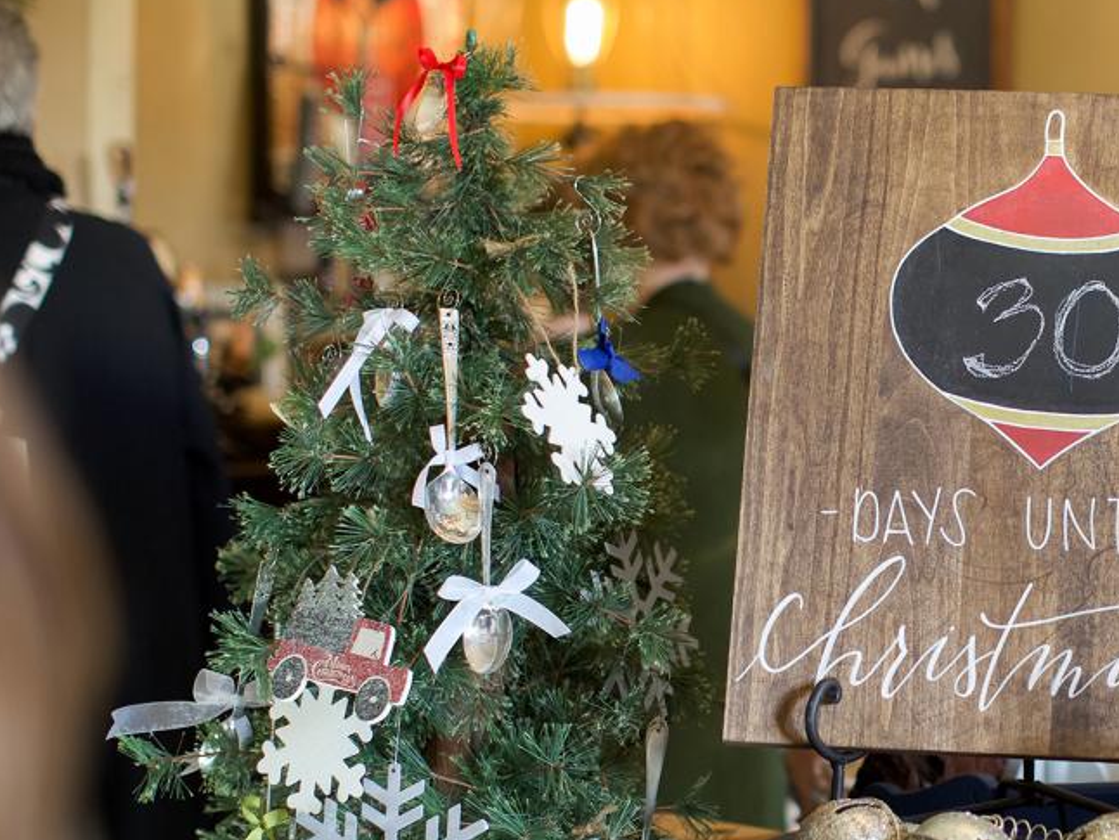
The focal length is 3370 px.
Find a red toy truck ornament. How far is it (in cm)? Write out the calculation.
Location: (345, 671)
Opposite edges: (265, 664), (407, 674)
Size in the image = sqrt((407 - 265)^2 + (674 - 664)^2) = 142 px
Actual size: about 8.5 cm
Distance from the camera = focal length * actual size / size in the image = 3370 * 8.5 / 142 = 201.7 cm
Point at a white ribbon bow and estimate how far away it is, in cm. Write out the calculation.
Location: (182, 712)
Opposite edges: (108, 728), (262, 702)
Size in the image = sqrt((262 - 108)^2 + (728 - 702)^2) = 156 px
Actual size: about 9.7 cm
Distance from the camera = focal length * actual size / size in the image = 3370 * 9.7 / 156 = 209.5 cm
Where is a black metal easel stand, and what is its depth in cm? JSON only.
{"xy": [1029, 780], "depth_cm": 206.3}
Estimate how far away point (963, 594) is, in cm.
195.2
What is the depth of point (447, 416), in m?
2.04
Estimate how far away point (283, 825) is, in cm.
207.2
